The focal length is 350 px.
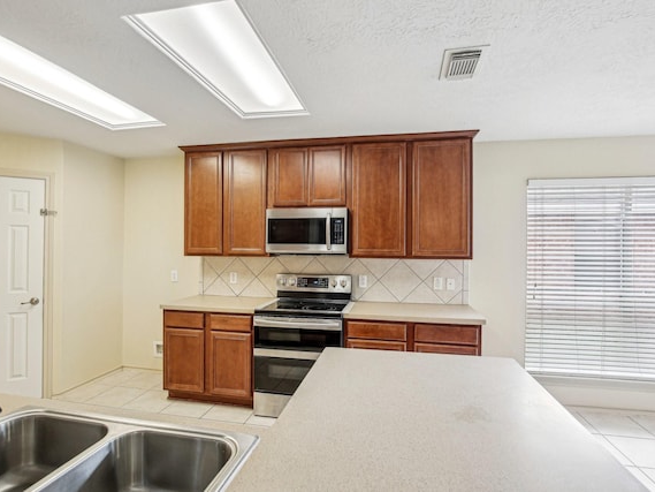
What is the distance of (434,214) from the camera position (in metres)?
2.99

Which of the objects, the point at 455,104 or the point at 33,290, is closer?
the point at 455,104

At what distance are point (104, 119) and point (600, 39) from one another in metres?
3.38

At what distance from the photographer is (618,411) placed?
2.97 meters

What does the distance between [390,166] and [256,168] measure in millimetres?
1261

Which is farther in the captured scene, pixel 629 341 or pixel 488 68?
pixel 629 341

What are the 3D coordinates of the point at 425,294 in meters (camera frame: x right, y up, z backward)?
(0.92, -0.46, -3.27)

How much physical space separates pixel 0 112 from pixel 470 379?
11.6ft

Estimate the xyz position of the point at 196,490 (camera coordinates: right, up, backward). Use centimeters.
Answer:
(-38, -71, -100)

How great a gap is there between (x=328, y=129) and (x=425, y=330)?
1.81m

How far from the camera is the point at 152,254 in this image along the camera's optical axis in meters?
3.92

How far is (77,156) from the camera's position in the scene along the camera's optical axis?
3377mm

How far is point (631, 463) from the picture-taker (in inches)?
90.4

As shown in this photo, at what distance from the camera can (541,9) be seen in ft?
4.63

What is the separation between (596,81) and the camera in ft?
6.65

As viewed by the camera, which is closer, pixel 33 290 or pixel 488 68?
pixel 488 68

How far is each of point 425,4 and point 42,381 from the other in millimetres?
4105

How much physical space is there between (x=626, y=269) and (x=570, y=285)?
1.50ft

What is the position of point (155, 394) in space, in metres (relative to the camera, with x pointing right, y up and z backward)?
(-1.63, -1.41, -3.29)

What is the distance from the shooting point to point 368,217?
10.1ft

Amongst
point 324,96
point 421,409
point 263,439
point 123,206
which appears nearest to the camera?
point 263,439

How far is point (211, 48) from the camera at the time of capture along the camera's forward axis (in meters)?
1.93

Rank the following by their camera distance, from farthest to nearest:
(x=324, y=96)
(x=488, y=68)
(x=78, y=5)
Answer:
(x=324, y=96), (x=488, y=68), (x=78, y=5)
